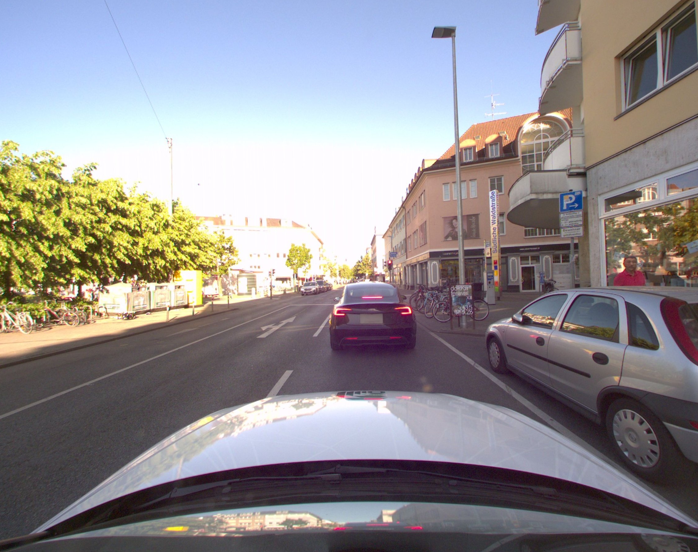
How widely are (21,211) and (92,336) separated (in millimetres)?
5584

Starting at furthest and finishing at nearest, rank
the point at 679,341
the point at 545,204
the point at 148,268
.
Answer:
the point at 148,268 → the point at 545,204 → the point at 679,341

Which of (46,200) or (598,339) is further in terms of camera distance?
(46,200)

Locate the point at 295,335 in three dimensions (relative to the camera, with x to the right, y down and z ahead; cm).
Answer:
(-150, 165, 844)

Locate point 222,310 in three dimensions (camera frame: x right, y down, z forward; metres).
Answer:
(-7.60, 2.03, 18.26)

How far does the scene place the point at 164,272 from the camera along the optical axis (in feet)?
60.4

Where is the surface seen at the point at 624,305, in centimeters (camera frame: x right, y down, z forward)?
(237, 25, 250)

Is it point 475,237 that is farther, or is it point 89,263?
point 475,237

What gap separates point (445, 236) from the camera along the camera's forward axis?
26612 millimetres

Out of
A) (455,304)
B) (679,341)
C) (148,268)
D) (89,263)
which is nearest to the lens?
(679,341)

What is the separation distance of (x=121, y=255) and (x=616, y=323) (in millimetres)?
18289

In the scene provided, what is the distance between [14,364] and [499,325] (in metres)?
10.1

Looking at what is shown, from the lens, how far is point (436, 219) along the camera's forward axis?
88.4 ft

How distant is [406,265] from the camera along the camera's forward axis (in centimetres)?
3884

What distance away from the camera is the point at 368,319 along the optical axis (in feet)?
19.1

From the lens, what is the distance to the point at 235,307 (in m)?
19.4

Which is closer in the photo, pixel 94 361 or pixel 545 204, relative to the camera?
pixel 94 361

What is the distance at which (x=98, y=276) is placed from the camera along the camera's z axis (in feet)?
50.5

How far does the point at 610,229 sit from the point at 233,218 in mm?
82457

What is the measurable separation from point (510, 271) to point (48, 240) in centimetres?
2836

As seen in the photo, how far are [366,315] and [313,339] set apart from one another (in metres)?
2.37

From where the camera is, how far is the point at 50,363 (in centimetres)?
668

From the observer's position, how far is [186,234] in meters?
20.6
